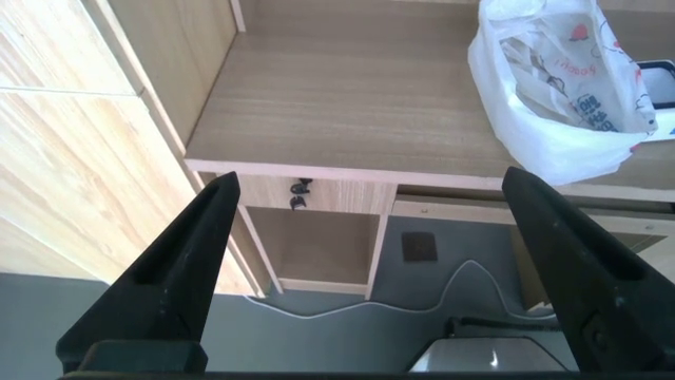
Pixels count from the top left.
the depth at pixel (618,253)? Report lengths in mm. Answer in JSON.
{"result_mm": 87}

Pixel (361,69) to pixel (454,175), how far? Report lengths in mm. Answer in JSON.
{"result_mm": 245}

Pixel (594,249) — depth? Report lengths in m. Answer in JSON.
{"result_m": 0.091}

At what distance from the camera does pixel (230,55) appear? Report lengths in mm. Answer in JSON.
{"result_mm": 586}

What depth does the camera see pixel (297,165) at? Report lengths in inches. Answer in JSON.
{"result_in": 17.9}

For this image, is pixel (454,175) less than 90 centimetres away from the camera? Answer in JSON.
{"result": true}

